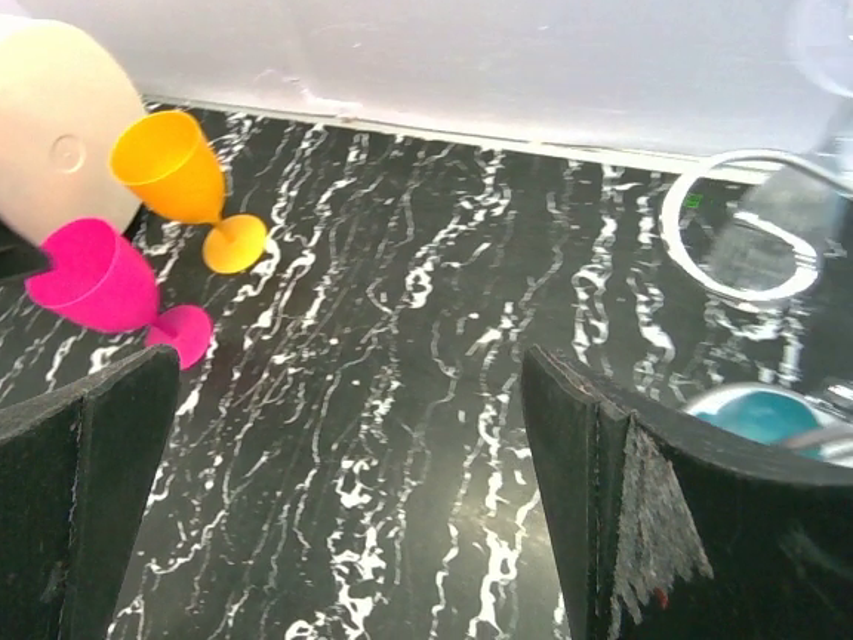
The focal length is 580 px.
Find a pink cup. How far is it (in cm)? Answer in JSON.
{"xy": [101, 285], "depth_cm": 44.7}
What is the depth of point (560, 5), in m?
0.495
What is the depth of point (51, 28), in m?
0.527
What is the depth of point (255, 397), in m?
0.558
